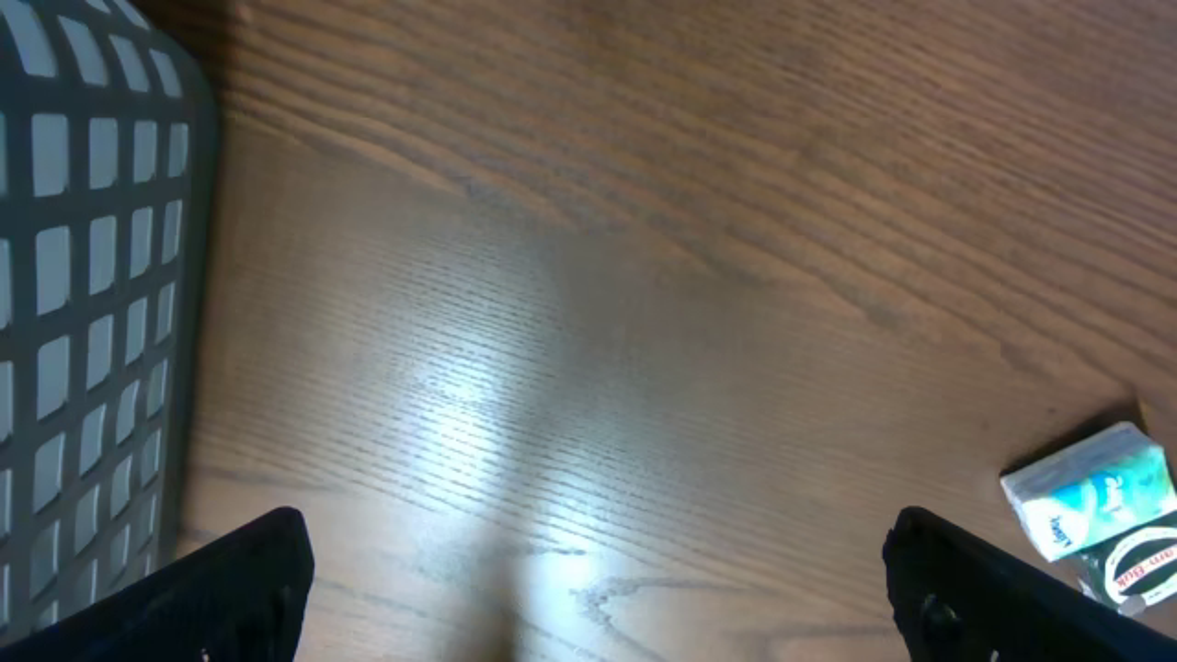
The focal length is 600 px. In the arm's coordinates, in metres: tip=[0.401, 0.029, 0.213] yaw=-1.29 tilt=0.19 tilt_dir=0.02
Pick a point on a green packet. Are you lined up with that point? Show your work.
Green packet: at (1089, 493)
Going straight down, the gripper lands at: (568, 285)
Gap right in the picture: about 0.286 m
Gap up in the picture: about -0.112 m
Picture right, in the arm's axes = (cos(yaw), sin(yaw)) = (cos(-1.29), sin(-1.29)) = (0.277, -0.961)
Picture up, in the arm's axes = (-sin(yaw), cos(yaw)) = (0.961, 0.277)
Move = gap right * picture right + gap up * picture up = 0.286 * (0.277, -0.961) + (-0.112) * (0.961, 0.277) = (-0.028, -0.306) m
New position = tip + move = (0.401, 0.029) + (-0.028, -0.306) = (0.373, -0.277) m
Length of the move = sqrt((-0.028)^2 + (-0.306)^2) = 0.307 m
Lined up (within 0.02 m)? 0.307 >= 0.02, so no
